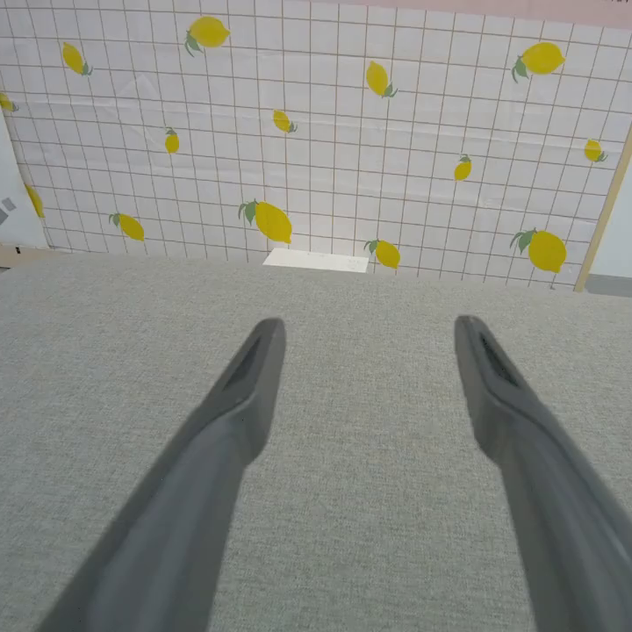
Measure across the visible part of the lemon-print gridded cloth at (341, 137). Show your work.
Actual size ≈ 114.3 cm
Edge pixels: (5, 111), (618, 159)
Size in pixels = √((618 - 5)² + (159 - 111)²) = 615 px
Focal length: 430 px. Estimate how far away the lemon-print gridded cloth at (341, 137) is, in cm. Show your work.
Distance from the camera = focal length × actual size / size in pixels = 430 × 114.3 / 615 = 79.9 cm
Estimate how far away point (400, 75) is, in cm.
71.8
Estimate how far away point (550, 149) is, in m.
0.743
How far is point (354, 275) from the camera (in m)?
0.413
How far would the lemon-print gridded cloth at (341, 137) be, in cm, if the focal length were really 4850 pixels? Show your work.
Distance from the camera = focal length × actual size / size in pixels = 4850 × 114.3 / 615 = 901.4 cm
